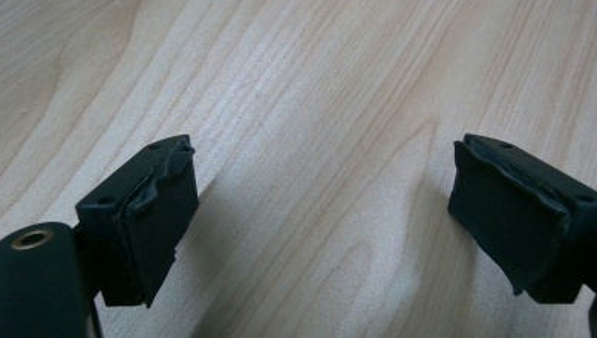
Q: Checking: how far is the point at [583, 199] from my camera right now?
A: approx. 61 mm
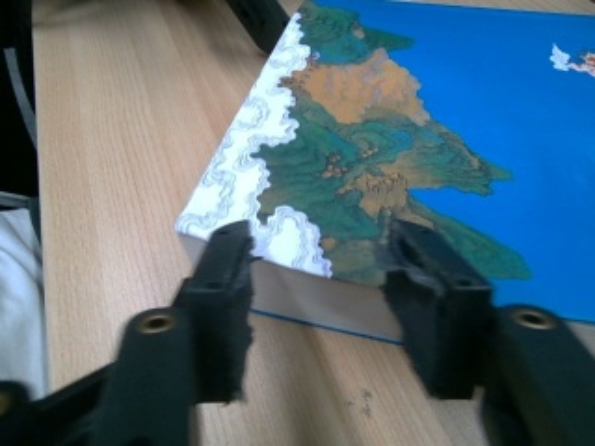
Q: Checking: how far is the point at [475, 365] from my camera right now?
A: approx. 74 mm
